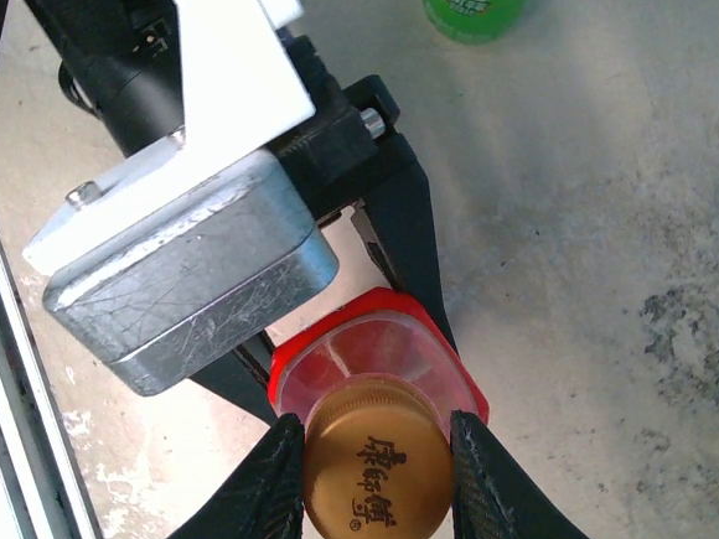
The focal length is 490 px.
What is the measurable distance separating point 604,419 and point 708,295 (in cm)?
10.9

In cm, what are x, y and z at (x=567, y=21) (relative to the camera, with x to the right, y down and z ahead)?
(14.1, -16.8, 32.4)

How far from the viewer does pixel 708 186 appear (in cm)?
31.9

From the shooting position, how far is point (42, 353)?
1.012ft

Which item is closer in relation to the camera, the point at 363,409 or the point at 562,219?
the point at 363,409

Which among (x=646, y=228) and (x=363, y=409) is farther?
(x=646, y=228)

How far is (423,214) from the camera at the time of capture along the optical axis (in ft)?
0.524

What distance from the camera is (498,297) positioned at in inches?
12.36

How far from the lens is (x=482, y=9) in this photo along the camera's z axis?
281mm

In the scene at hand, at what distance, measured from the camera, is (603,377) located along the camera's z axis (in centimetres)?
31.2

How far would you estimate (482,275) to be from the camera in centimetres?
31.5

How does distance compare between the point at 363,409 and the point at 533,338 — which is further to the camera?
the point at 533,338

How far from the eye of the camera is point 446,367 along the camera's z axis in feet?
0.473

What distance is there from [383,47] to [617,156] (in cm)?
17.3

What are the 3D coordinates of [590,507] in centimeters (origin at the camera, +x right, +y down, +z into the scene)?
(15.0, 15.4, 30.7)

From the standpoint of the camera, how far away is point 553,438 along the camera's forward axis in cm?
30.9

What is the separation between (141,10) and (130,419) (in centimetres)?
25.2

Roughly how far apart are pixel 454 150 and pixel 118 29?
22.6cm

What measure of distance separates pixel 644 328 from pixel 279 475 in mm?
314

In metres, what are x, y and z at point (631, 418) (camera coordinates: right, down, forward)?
(0.178, 0.097, 0.310)
